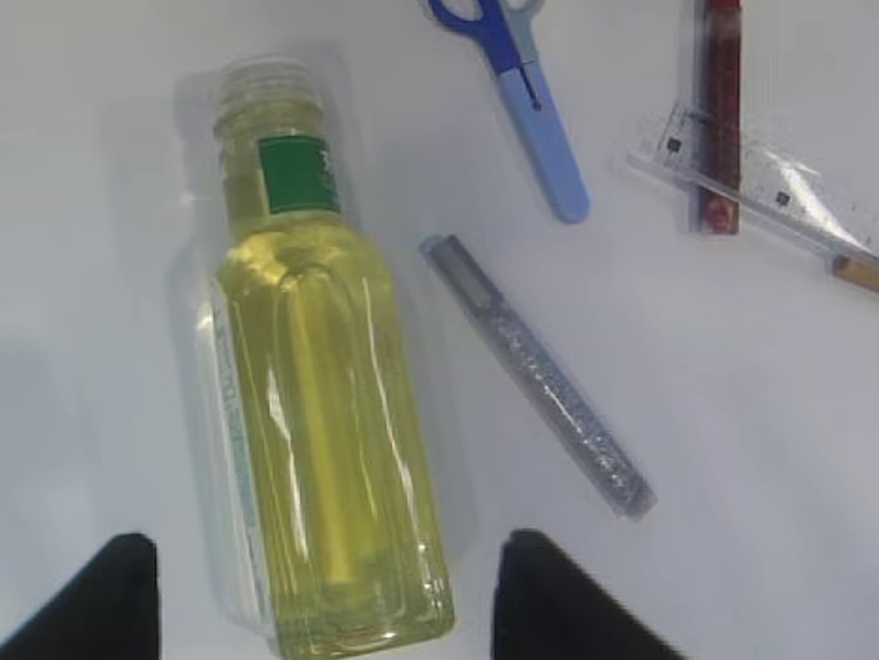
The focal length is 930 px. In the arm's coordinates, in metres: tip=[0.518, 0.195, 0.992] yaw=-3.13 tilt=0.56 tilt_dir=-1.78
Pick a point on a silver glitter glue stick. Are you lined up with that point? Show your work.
Silver glitter glue stick: pixel (506, 334)
Spot straight below the gripper: (243, 545)
Offset right in the image ≈ 0.101 m
Offset up in the image ≈ 0.078 m
Image right, in the arm's axes = (cos(yaw), sin(yaw)) = (cos(-3.13), sin(-3.13)) = (-1.000, -0.012)
Image up, in the arm's axes = (-sin(yaw), cos(yaw)) = (0.012, -1.000)
Move = offset right · image right + offset up · image up = 0.101 · (-1.000, -0.012) + 0.078 · (0.012, -1.000) = (-0.100, -0.079) m
New position = tip + move = (0.518, 0.195) + (-0.100, -0.079) = (0.418, 0.116) m
Distance to move = √((-0.100)² + (-0.079)²) = 0.127 m
Lined up (within 0.02 m)? 0.127 ≥ 0.02, so no
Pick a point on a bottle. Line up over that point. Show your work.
Bottle: pixel (331, 449)
Spot straight below the gripper: (243, 545)
Offset right in the image ≈ 0.026 m
Offset up in the image ≈ 0.030 m
Image right, in the arm's axes = (cos(yaw), sin(yaw)) = (cos(-3.13), sin(-3.13)) = (-1.000, -0.012)
Image up, in the arm's axes = (-sin(yaw), cos(yaw)) = (0.012, -1.000)
Move = offset right · image right + offset up · image up = 0.026 · (-1.000, -0.012) + 0.030 · (0.012, -1.000) = (-0.026, -0.030) m
New position = tip + move = (0.518, 0.195) + (-0.026, -0.030) = (0.492, 0.165) m
Distance to move = √((-0.026)² + (-0.030)²) = 0.040 m
Lined up to begin with (within 0.02 m)? 0.040 ≥ 0.02, so no
